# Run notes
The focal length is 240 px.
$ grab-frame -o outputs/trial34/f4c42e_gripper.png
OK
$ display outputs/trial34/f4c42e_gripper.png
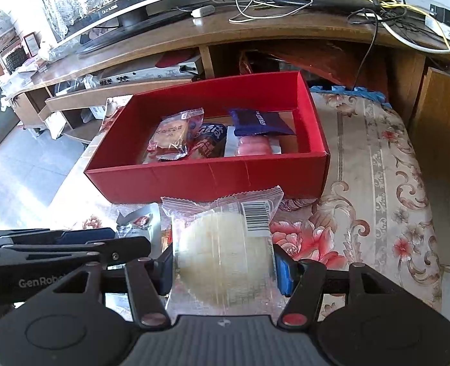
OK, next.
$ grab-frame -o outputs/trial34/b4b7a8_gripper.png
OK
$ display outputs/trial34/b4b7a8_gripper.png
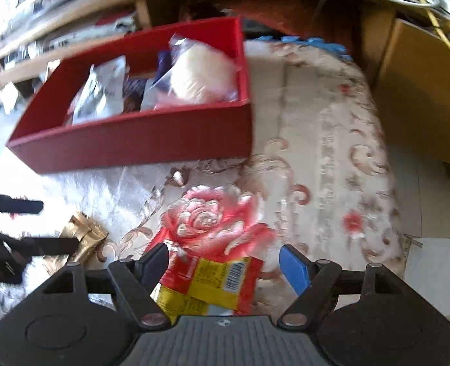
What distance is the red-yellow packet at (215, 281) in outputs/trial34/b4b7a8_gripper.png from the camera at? 12.3 cm
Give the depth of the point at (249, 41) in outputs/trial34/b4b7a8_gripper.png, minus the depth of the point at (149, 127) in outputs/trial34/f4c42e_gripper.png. -8.8 cm
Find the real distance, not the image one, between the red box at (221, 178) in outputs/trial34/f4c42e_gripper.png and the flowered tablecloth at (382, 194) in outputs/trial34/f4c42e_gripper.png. 19.2 cm
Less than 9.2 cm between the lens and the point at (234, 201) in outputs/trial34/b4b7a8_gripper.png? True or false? false
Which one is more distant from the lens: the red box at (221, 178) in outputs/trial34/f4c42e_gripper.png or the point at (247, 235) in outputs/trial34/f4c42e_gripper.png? the red box at (221, 178) in outputs/trial34/f4c42e_gripper.png
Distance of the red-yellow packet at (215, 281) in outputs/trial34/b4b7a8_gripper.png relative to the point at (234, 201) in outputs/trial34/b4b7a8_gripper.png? 9.6 cm
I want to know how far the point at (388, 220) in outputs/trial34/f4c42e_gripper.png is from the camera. 22.0 cm
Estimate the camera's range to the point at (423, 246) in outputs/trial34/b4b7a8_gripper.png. 37.4 cm
